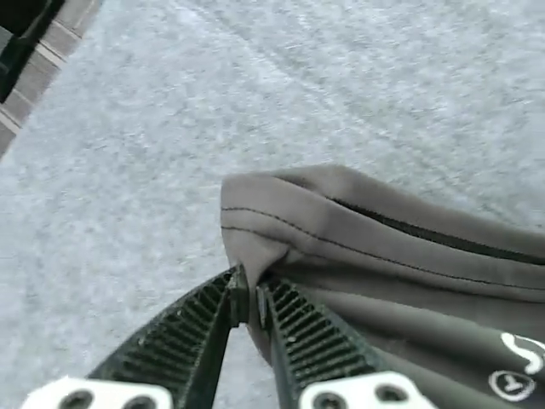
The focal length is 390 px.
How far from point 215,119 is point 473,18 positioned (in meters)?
0.154

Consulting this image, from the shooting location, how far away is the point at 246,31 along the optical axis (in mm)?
238

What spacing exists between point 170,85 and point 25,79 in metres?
0.996

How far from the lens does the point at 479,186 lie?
8.16 inches

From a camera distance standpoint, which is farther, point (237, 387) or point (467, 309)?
point (237, 387)

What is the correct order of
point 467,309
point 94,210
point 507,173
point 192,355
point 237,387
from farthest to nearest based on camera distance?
1. point 94,210
2. point 237,387
3. point 507,173
4. point 467,309
5. point 192,355

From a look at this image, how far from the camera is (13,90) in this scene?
1034mm

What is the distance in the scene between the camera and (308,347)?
0.090 metres

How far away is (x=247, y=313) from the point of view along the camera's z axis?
0.401ft

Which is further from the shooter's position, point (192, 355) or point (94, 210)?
point (94, 210)

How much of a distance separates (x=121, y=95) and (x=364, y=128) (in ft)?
0.508

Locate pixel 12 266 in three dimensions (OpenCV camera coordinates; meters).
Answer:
(-0.169, 0.044, 0.262)

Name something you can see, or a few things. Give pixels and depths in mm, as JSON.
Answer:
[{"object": "dark shirt", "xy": [384, 255], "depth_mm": 166}]

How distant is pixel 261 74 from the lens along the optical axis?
0.234m

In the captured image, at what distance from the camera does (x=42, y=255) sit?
258mm

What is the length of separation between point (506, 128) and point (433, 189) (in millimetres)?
49

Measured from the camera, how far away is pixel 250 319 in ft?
0.404

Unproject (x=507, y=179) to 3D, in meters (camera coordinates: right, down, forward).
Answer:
(0.128, -0.011, 0.205)
